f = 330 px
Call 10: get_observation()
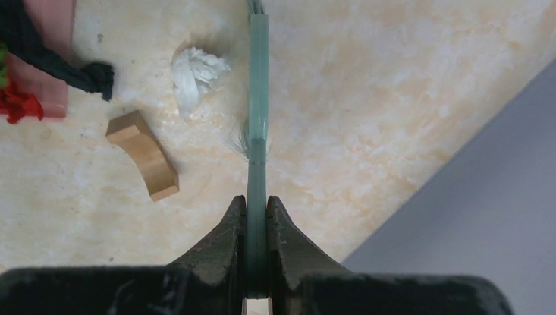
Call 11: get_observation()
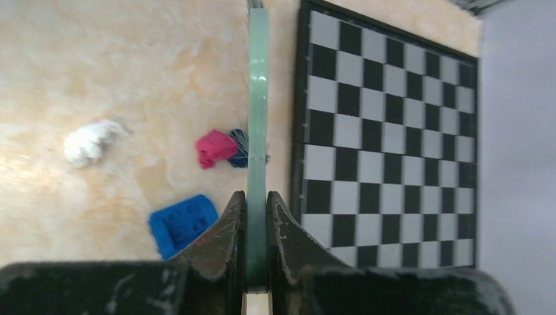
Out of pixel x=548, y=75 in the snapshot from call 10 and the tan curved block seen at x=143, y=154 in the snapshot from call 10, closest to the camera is the tan curved block seen at x=143, y=154 in the snapshot from call 10.
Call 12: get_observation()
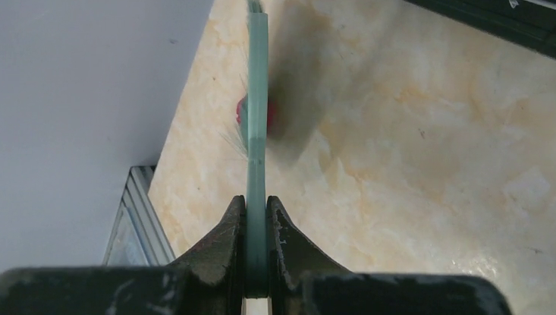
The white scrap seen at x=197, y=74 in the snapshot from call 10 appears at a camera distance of 25.1 centimeters.
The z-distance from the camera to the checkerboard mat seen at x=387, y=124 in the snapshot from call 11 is 39.6 centimeters.
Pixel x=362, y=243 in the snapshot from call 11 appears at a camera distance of 37.1 centimeters.
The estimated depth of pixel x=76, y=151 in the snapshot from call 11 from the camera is 25.6 centimeters.
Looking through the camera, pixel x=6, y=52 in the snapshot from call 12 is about 30.5 centimeters away.
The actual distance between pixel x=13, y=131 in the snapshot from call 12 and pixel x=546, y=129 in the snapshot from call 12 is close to 46.8 centimeters.
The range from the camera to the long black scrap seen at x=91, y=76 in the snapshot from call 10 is 23.0 centimeters.
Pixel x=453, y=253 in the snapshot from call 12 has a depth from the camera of 17.5 centimeters.
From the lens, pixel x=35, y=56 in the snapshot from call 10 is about 20.9 centimeters away.
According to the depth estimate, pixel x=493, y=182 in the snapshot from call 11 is 51.0 centimeters from the camera.
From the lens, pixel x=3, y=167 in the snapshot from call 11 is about 23.4 centimeters away.
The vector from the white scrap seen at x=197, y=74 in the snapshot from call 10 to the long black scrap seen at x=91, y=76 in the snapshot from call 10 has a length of 7.5 centimeters.
